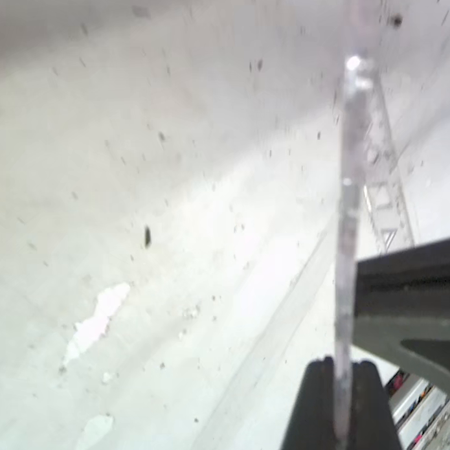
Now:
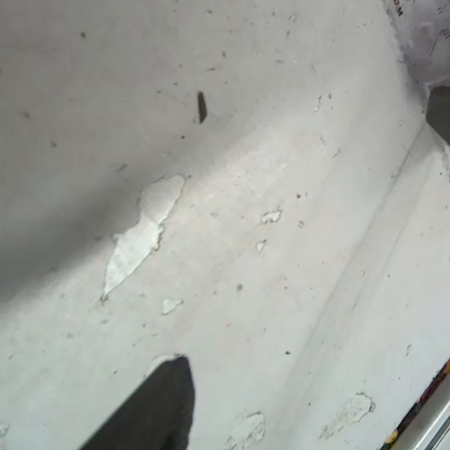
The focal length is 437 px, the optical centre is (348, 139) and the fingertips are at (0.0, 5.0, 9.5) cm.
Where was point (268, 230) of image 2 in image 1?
[188, 323]
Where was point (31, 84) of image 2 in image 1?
[38, 227]
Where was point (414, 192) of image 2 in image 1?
[309, 296]
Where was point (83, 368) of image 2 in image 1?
[40, 420]
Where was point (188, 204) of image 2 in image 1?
[130, 303]
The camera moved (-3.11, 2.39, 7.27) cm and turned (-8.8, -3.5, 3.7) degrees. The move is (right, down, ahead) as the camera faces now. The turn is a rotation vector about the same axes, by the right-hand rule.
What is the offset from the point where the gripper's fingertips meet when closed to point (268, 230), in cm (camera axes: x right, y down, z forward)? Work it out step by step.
Match in image 1: (188, 323)
Lens distortion: small
Without the rotation = (188, 323) rotated by (8.8, 3.5, -3.7) degrees = (234, 254)
Shift in x = 234 - 268 = -34 px
Pixels from centre = 234 - 348 = -114 px
Depth = (focal length * move right - pixels from centre * move ahead) / shift = (437 * (-3.11) - (-114) * 7.27) / (-34) = (-1359.07 - (-828.78)) / (-34) = -530.29 / (-34) = 15.6 cm
Right of the camera: about -2.8 cm
Down from the camera: about 3.0 cm
Offset = (right, down, depth) - fingertips = (-2.8, 3.0, 15.6) - (0.0, 5.0, 9.5) = (-2.8, -2.0, 6.1) cm
Would closing now pinch that exact spot? no
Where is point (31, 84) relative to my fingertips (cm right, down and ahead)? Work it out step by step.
Match in image 1: (38, 227)
Lens distortion: small, but non-square pixels can throw off triangulation
Depth by eye: about 10.1 cm
Right of the camera = (x - centre x) * depth / focal length = (31 - 348) * 10.1 / 437 = -7.3 cm
Down from the camera = (y - centre y) * depth / focal length = (84 - 139) * 10.1 / 437 = -1.3 cm
Offset = (right, down, depth) - fingertips = (-7.3, -1.3, 10.1) - (0.0, 5.0, 9.5) = (-7.3, -6.3, 0.6) cm
Would closing now pinch that exact spot? no
